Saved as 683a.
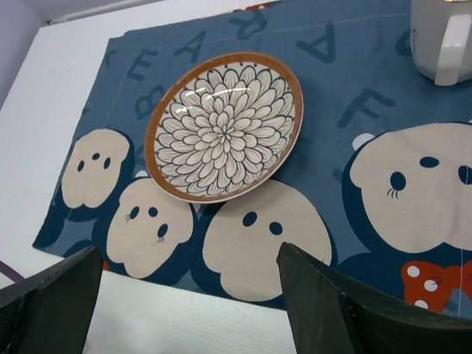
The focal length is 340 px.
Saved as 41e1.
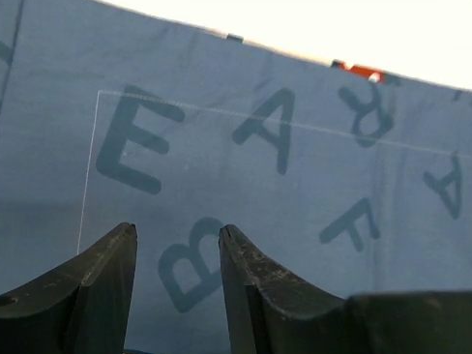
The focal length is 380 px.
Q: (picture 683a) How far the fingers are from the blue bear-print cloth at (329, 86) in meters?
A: 0.328
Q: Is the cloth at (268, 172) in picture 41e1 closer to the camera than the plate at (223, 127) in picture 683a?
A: yes
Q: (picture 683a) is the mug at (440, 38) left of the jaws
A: no
